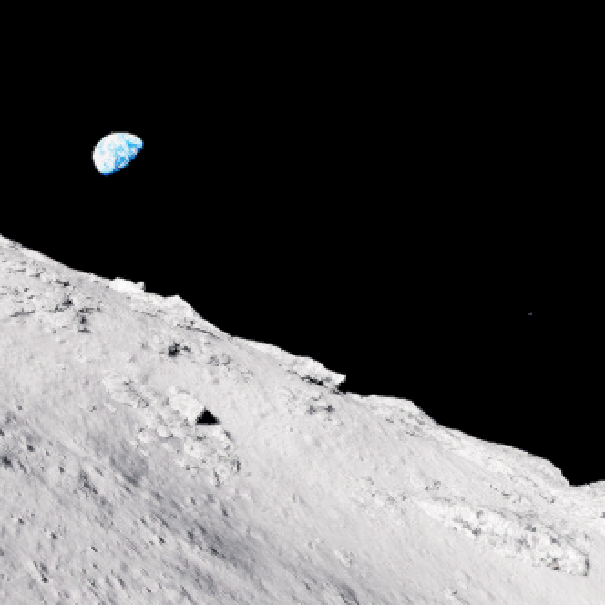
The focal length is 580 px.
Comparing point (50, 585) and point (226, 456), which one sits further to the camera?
point (226, 456)

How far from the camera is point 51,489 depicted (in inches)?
894

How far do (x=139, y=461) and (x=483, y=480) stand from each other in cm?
3228

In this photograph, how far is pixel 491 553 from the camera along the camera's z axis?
128ft

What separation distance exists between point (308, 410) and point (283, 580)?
22.8 metres

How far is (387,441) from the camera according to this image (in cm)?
4970

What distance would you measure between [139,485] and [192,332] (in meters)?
26.6

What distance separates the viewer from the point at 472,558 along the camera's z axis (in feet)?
123

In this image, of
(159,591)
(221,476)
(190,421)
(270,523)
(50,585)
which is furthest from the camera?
(190,421)

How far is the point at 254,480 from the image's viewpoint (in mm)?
34665

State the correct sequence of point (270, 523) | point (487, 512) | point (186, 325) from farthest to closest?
point (186, 325) > point (487, 512) > point (270, 523)

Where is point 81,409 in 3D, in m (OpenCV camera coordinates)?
(-12.18, 6.01, 32.61)

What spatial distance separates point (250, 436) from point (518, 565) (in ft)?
65.5

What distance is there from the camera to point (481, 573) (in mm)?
36321

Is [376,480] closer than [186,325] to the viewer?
Yes

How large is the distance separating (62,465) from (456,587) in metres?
23.1

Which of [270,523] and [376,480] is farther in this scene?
[376,480]

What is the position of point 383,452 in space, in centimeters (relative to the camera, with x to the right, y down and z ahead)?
(662, 1239, 4718)

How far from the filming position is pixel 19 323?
38997mm

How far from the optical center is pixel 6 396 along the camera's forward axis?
29992 mm

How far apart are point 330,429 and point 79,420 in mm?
21365

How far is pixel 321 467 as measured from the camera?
133 feet

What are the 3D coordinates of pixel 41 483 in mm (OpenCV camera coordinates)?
(-9994, 7034, 22694)
